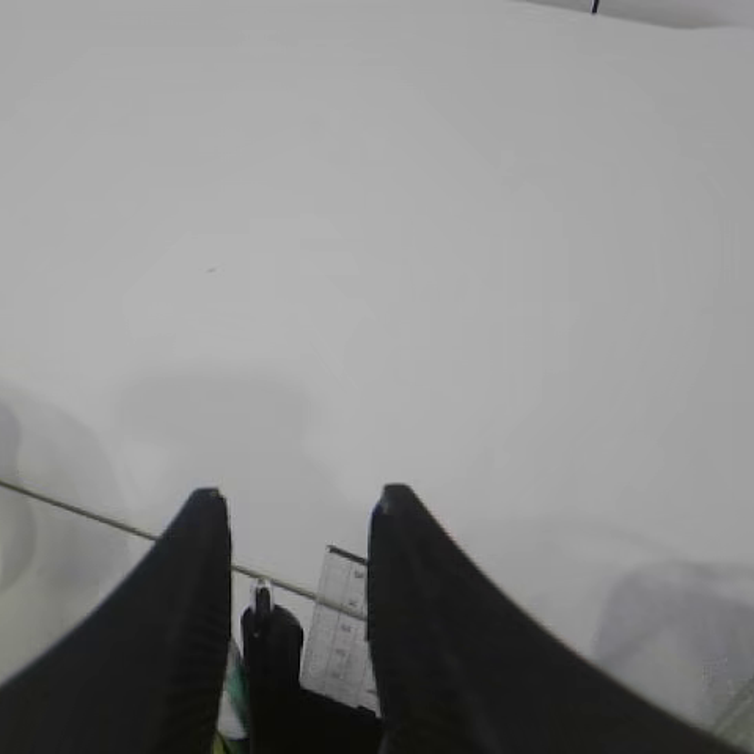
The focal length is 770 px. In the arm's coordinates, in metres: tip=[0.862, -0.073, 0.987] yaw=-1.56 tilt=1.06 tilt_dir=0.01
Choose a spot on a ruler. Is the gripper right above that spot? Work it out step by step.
Ruler: at (336, 671)
Going straight down, the gripper lands at: (285, 666)
Error right in the image ~ 0.014 m
Error up in the image ~ 0.001 m
Image right, in the arm's axes = (cos(yaw), sin(yaw)) = (cos(-1.56), sin(-1.56)) = (0.011, -1.000)
Image up, in the arm's axes = (-sin(yaw), cos(yaw)) = (1.000, 0.011)
Move = error right * image right + error up * image up = 0.014 * (0.011, -1.000) + 0.001 * (1.000, 0.011) = (0.001, -0.014) m
Target = tip + move = (0.862, -0.073) + (0.001, -0.014) = (0.863, -0.087) m
Distance to move = sqrt(0.001**2 + (-0.014)**2) = 0.014 m
Lined up (within 0.02 m)? 0.014 < 0.02, so yes
